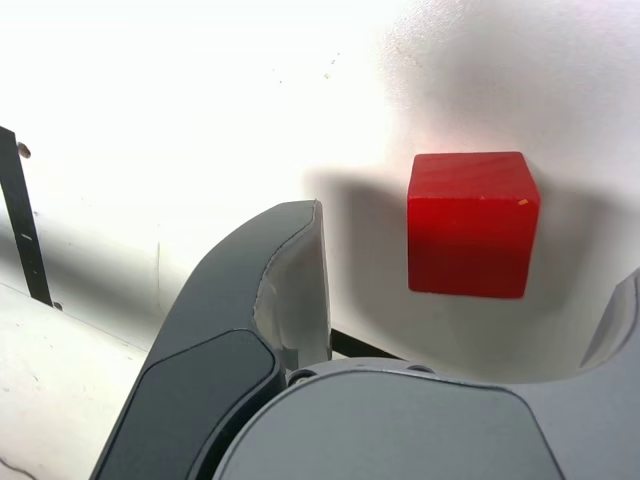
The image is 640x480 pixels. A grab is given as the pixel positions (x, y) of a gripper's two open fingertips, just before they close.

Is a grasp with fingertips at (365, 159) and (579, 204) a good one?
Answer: Yes

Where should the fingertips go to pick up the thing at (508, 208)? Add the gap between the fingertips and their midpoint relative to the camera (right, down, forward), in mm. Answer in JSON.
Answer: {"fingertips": [[386, 208], [553, 209]], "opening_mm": 63, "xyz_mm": [59, -13, 155]}

